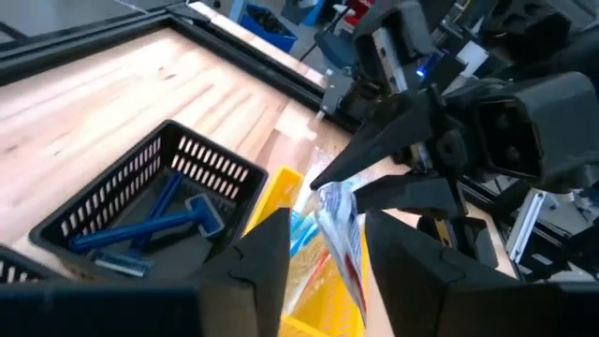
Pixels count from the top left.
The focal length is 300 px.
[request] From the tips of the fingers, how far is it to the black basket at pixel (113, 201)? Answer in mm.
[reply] 212 mm
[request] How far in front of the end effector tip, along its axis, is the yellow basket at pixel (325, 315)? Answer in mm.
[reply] 122 mm
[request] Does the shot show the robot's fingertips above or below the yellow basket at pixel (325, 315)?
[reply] above
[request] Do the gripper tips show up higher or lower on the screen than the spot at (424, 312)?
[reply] higher
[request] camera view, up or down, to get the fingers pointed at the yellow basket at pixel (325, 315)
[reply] down
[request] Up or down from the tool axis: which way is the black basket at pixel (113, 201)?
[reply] down
